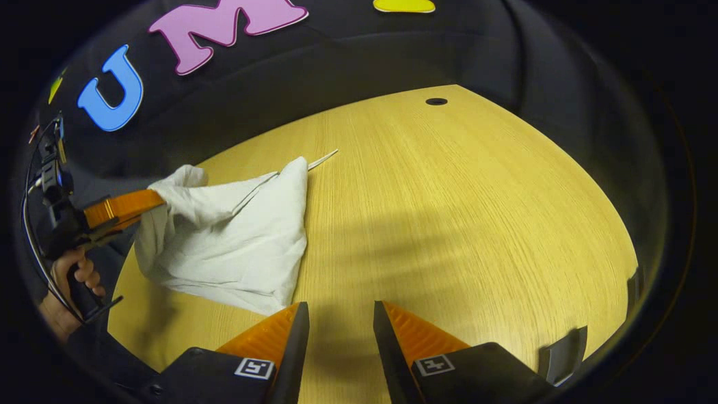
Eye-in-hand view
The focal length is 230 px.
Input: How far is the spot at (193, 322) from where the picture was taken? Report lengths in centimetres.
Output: 20 centimetres.
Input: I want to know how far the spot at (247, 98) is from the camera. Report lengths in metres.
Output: I'd say 0.50 metres.
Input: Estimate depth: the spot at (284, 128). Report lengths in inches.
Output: I'd say 24 inches.
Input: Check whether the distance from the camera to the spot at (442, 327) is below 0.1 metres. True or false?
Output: False
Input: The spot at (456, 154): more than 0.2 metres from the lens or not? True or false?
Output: True
